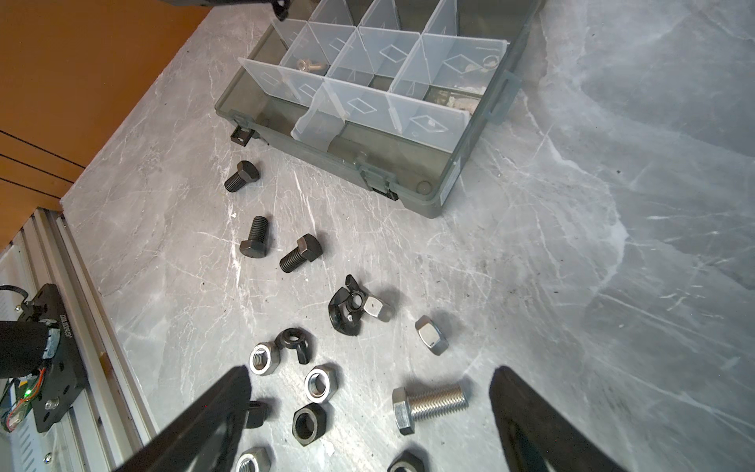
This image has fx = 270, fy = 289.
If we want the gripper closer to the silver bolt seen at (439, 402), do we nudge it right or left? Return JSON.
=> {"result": "right"}
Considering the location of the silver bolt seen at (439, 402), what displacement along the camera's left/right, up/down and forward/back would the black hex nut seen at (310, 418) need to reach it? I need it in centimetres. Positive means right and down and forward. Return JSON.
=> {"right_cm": 9.5, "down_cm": -3.6, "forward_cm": -3.9}
